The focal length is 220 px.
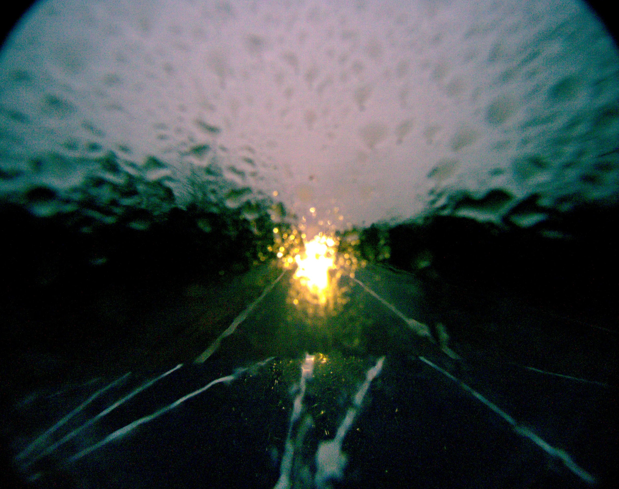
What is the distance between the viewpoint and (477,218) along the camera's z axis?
46.0 feet

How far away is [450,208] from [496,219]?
2.49 meters

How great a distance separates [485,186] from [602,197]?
5351 millimetres

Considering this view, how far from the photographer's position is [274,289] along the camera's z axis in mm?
8232

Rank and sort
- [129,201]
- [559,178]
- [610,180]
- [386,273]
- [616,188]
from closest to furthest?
[616,188], [610,180], [559,178], [386,273], [129,201]

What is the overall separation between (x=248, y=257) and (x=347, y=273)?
496 inches

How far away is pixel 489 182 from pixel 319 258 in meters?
16.8

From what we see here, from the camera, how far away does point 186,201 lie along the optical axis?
830 inches

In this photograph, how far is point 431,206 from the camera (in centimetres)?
1686

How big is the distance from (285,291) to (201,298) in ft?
10.5

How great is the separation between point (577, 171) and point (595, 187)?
5.06ft

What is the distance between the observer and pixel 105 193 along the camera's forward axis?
88.5 feet

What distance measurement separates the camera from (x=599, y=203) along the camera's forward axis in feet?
25.6

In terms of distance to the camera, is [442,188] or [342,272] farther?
[442,188]

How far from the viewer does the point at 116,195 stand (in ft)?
99.0

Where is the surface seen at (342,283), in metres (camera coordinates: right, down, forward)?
(1.34, 1.55, 9.11)

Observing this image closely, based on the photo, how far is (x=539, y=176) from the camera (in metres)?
8.32

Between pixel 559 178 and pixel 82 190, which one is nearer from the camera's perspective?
pixel 559 178

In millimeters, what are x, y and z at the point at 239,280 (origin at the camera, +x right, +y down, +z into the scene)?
(-3985, 1854, 12119)

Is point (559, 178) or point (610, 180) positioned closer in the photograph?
point (610, 180)

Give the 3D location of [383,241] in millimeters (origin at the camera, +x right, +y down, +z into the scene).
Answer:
(10013, -665, 30026)

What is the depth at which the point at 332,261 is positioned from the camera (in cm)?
2049

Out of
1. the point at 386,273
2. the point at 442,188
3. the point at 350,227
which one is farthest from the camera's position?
the point at 442,188
